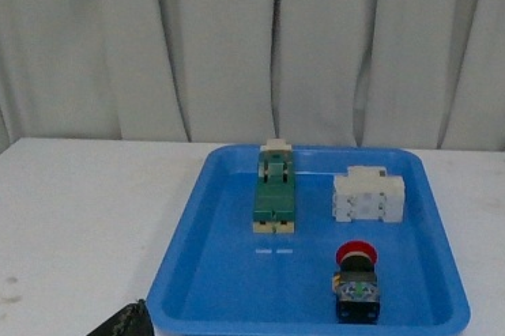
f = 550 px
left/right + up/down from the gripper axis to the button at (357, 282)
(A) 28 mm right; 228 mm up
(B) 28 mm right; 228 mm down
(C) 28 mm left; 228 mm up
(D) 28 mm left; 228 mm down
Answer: (B) 28 mm right; 228 mm down
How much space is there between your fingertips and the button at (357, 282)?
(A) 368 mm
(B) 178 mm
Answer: (A) 368 mm
